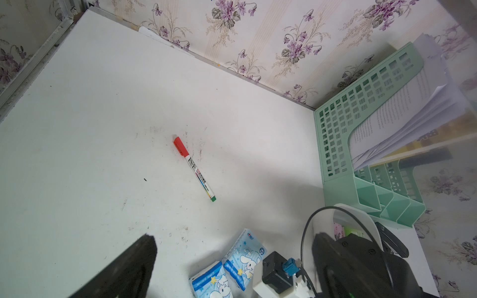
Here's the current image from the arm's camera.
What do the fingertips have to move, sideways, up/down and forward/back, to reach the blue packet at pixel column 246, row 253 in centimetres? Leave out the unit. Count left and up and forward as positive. (-1.9, -20.5, 12.2)
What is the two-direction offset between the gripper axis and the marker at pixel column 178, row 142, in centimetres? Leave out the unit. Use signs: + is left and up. (11.7, -5.8)
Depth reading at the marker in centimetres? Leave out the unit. 34.1
